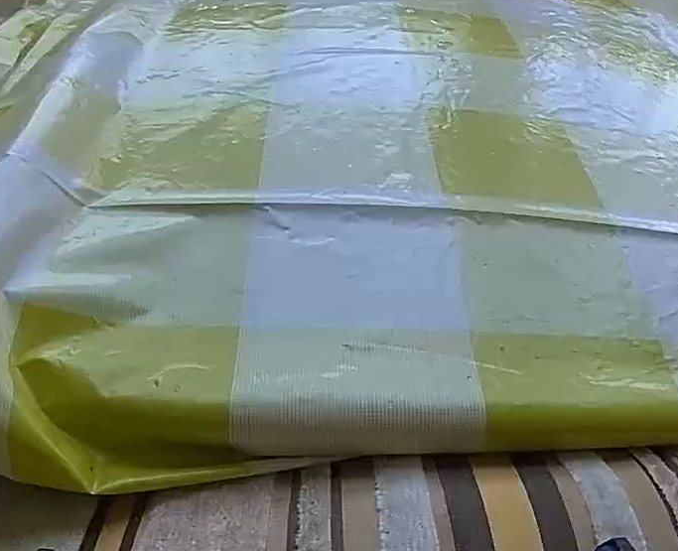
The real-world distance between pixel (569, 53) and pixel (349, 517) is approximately 26.3 centimetres.
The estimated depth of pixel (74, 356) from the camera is 13.6 centimetres.
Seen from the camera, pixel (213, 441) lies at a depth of 12.9 centimetres.
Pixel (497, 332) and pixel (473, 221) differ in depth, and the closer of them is pixel (497, 332).
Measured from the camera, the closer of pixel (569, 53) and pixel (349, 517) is pixel (349, 517).
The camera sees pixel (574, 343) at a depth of 15.1 centimetres.
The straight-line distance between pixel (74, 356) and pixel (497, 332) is 10.5 centimetres.
